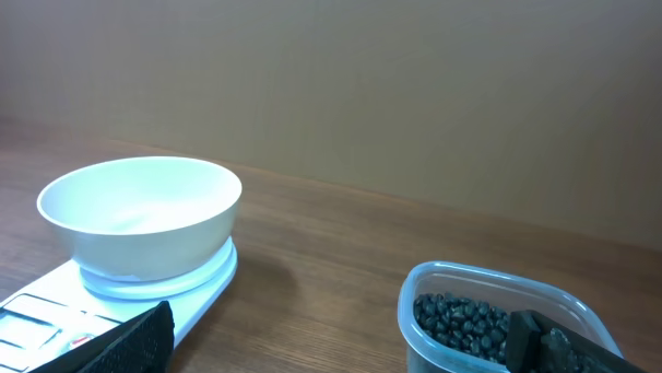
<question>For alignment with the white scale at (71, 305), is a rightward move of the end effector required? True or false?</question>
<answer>false</answer>
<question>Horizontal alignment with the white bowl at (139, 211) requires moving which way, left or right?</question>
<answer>left</answer>
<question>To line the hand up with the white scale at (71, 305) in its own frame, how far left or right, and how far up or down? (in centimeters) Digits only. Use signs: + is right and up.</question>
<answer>(-23.4, -13.7)</answer>
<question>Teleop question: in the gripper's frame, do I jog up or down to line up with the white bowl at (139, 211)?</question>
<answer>down</answer>
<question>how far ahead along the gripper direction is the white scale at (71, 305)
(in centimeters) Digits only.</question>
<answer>15.9</answer>
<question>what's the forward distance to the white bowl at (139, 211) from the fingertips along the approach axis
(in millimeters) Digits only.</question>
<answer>276</answer>
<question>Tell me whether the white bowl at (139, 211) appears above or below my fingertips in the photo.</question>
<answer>above</answer>
